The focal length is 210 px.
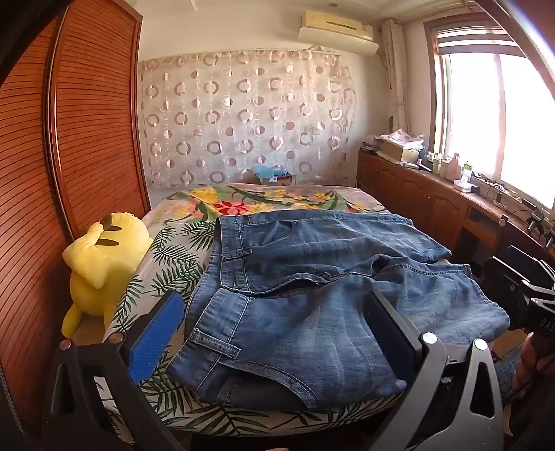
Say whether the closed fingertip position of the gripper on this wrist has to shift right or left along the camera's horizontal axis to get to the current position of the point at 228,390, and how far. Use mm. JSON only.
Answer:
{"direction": "left", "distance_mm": 43}

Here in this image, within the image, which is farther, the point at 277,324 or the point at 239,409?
the point at 277,324

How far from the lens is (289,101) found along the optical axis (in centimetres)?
179.6

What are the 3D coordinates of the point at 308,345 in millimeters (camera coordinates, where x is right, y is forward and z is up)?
(37, 196, -115)

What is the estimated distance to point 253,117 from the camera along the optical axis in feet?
6.037

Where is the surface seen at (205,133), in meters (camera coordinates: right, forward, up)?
(-0.633, 1.831, 0.952)

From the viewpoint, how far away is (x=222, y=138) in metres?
1.888

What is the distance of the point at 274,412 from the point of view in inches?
6.28

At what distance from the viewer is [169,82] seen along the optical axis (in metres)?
1.496

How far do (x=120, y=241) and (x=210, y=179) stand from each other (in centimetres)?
162.6

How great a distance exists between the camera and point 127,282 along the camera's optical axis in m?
0.493

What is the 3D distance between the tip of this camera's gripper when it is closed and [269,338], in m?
0.118

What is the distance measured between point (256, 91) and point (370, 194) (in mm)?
1514

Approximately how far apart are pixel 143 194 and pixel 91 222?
564mm

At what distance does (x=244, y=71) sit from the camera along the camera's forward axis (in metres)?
1.596

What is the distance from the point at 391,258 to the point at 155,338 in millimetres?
349

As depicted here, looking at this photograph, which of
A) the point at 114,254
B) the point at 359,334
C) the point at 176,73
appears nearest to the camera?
the point at 359,334

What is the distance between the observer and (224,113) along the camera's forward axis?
177.1 centimetres

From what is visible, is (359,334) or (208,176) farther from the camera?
(208,176)

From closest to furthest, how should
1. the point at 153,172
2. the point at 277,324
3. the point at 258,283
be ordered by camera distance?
the point at 277,324, the point at 258,283, the point at 153,172

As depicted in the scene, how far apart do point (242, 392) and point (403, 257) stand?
305mm

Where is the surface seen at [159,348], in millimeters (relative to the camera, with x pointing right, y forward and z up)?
(-48, 72, -49)

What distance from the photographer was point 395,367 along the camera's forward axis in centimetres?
6.2

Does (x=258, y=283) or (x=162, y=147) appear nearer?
(x=258, y=283)

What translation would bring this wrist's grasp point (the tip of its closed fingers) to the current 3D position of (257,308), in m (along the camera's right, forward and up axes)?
(-0.018, 0.125, -0.060)

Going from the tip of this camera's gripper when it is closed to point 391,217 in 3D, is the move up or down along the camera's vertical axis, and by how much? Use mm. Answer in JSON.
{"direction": "up", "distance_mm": 77}

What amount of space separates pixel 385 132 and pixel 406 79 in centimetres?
70.9
